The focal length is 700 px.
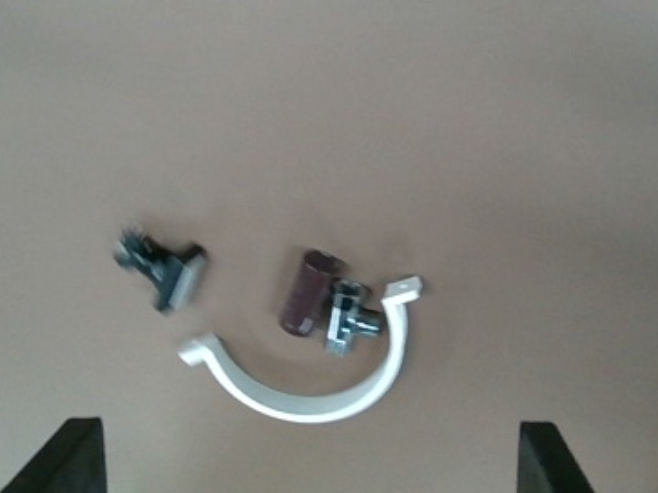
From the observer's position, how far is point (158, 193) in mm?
538

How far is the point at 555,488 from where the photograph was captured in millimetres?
124

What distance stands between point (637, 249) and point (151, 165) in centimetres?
36.0

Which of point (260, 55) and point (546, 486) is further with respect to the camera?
point (260, 55)

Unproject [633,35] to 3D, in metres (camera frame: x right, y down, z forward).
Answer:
(0.196, -0.136, 0.435)

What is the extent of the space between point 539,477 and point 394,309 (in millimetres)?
384

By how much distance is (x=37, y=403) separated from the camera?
2.108 ft

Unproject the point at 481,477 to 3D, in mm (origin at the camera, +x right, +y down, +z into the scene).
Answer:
(128, 193, 598)

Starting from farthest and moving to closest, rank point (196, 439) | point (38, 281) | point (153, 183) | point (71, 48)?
point (196, 439) > point (38, 281) > point (153, 183) > point (71, 48)

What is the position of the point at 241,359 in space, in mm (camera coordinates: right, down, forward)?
(-71, 92, 588)

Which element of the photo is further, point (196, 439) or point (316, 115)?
point (196, 439)

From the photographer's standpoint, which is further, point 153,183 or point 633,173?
point 153,183

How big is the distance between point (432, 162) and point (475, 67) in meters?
0.072

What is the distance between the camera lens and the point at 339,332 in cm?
54.1

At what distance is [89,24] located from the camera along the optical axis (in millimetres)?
492

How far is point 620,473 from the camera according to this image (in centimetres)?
57.4

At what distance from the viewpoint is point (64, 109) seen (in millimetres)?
522

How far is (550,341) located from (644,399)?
0.291 feet

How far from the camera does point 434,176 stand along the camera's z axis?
49.6cm

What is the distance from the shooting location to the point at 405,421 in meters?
0.586

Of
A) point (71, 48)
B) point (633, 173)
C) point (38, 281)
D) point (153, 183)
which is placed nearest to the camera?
point (633, 173)

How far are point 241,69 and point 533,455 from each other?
1.308 feet

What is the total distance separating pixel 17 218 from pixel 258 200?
0.201 meters
